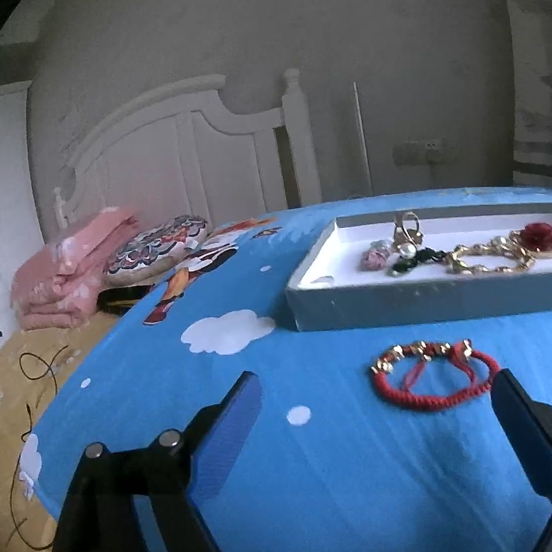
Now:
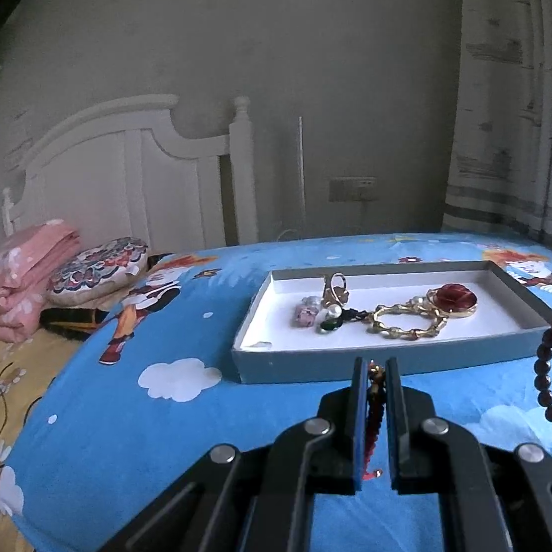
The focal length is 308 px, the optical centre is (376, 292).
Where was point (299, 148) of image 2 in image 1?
[358, 113]
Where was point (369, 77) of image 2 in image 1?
[419, 40]
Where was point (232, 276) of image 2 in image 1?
[294, 233]
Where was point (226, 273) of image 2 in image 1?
[288, 230]
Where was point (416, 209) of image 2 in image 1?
[485, 170]
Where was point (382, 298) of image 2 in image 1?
[460, 240]
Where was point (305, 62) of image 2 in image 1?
[352, 30]
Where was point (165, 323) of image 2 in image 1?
[219, 280]
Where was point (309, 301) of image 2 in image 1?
[378, 244]
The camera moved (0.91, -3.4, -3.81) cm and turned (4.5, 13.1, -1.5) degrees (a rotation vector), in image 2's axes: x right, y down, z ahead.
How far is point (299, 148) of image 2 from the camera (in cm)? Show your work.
Match in image 1: (358, 113)
Lens distortion: too large to triangulate
Depth ~ 89.8 cm
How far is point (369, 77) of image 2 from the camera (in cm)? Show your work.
Match in image 1: (419, 40)
Lens distortion: too large to triangulate
Depth ~ 88.0 cm
